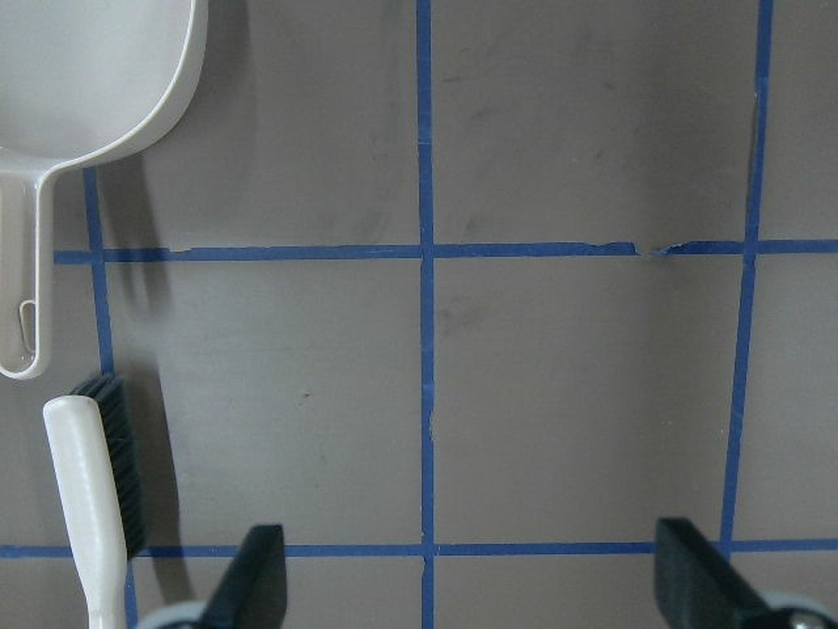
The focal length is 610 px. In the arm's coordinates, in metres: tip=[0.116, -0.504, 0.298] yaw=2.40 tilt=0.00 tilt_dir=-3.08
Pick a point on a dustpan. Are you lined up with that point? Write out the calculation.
Dustpan: at (97, 72)
Spot straight below the gripper: (440, 352)
Gap right in the picture: about -0.237 m
Gap up in the picture: about 0.207 m
Picture right, in the arm's axes = (cos(yaw), sin(yaw)) = (cos(2.40), sin(2.40)) = (-0.737, 0.675)
Picture up, in the arm's axes = (-sin(yaw), cos(yaw)) = (-0.675, -0.737)
Move = gap right * picture right + gap up * picture up = -0.237 * (-0.737, 0.675) + 0.207 * (-0.675, -0.737) = (0.035, -0.313) m
New position = tip + move = (0.116, -0.504) + (0.035, -0.313) = (0.151, -0.817) m
Distance to move = sqrt(0.035^2 + (-0.313)^2) = 0.315 m
Lined up (within 0.02 m)? 0.315 >= 0.02, so no
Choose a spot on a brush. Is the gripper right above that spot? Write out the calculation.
Brush: at (88, 425)
Spot straight below the gripper: (440, 352)
Gap right in the picture: about -0.244 m
Gap up in the picture: about -0.038 m
Picture right, in the arm's axes = (cos(yaw), sin(yaw)) = (cos(2.40), sin(2.40)) = (-0.737, 0.675)
Picture up, in the arm's axes = (-sin(yaw), cos(yaw)) = (-0.675, -0.737)
Move = gap right * picture right + gap up * picture up = -0.244 * (-0.737, 0.675) + (-0.038) * (-0.675, -0.737) = (0.205, -0.137) m
New position = tip + move = (0.116, -0.504) + (0.205, -0.137) = (0.321, -0.641) m
Distance to move = sqrt(0.205^2 + (-0.137)^2) = 0.247 m
Lined up (within 0.02 m)? 0.247 >= 0.02, so no
